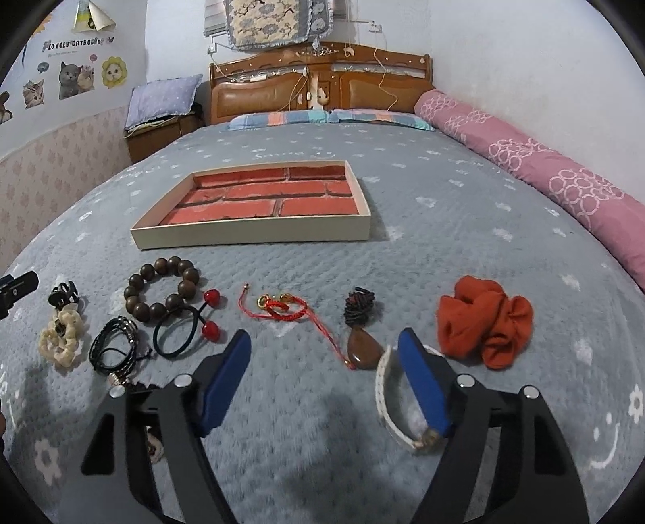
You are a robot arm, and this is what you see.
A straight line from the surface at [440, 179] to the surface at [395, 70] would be 1.682 m long.
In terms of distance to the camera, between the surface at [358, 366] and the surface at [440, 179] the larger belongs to the surface at [440, 179].
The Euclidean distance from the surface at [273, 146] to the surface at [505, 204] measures 0.723 m.
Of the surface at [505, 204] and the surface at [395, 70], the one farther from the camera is the surface at [395, 70].
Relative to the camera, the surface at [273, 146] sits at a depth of 0.776 m.
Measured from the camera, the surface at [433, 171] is 0.539 m away.
